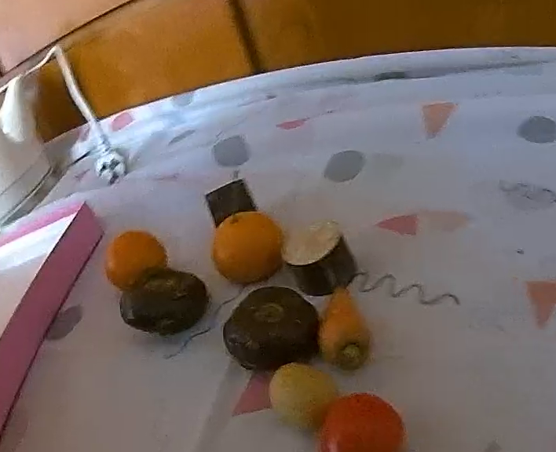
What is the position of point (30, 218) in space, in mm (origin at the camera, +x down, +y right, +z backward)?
(-23, -259, -460)

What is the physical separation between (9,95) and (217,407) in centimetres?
48.3

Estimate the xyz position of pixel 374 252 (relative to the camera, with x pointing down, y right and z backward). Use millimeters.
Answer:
(14, 51, -252)

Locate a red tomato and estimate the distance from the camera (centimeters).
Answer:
[360,434], 14.5 centimeters

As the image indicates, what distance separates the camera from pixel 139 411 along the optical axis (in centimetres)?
21.0

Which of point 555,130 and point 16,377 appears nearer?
point 16,377

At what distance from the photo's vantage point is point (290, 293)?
0.217m

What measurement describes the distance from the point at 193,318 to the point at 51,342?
11.4 centimetres

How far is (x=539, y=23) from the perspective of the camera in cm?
39.4

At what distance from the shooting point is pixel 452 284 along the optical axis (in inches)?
8.49

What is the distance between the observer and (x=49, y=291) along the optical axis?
30.1 centimetres

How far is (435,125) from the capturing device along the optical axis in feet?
1.063

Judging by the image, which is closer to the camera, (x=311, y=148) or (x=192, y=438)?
(x=192, y=438)

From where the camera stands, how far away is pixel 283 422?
18.1 cm

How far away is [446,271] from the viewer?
224 millimetres

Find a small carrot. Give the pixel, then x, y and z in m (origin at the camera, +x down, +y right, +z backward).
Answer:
(342, 326), at (0.040, 0.026, -0.191)

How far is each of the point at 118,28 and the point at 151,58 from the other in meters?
0.060

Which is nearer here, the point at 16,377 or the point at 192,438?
the point at 192,438

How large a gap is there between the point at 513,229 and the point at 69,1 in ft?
1.848
